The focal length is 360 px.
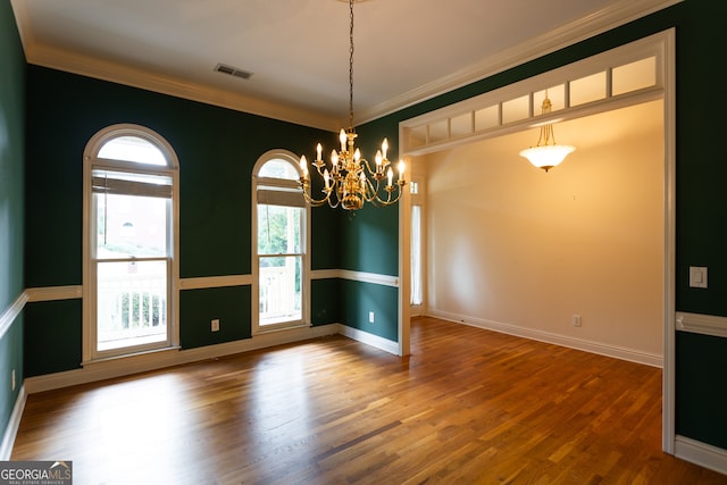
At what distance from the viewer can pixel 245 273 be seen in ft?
14.8

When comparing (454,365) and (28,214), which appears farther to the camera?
(454,365)

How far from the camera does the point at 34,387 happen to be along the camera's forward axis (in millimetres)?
3246

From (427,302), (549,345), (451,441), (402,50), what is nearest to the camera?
(451,441)

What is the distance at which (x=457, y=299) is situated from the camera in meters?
6.12

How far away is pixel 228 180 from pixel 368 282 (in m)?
2.19

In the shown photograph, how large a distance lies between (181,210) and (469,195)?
426 centimetres

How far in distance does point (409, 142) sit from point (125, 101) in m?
3.08

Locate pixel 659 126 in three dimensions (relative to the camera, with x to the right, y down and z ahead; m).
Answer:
(3.26, -1.28, 3.99)

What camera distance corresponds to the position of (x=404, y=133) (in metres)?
4.37

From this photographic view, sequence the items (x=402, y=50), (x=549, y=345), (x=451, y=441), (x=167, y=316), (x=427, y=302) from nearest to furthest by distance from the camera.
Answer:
(x=451, y=441) → (x=402, y=50) → (x=167, y=316) → (x=549, y=345) → (x=427, y=302)

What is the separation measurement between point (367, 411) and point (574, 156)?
13.4 ft

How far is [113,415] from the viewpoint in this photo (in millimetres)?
2859

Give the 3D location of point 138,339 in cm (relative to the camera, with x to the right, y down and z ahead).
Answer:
(-241, 103, 386)

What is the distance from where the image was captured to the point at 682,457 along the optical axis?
2.35m

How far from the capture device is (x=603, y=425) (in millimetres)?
2762

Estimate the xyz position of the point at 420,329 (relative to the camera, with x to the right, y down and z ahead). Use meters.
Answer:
(0.89, 1.35, 5.59)

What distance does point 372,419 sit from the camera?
2.82m

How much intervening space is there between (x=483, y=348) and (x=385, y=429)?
95.6 inches

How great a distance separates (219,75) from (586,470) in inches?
178

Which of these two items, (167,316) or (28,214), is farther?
(167,316)

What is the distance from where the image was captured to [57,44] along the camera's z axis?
10.4 feet

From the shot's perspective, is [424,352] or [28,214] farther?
[424,352]
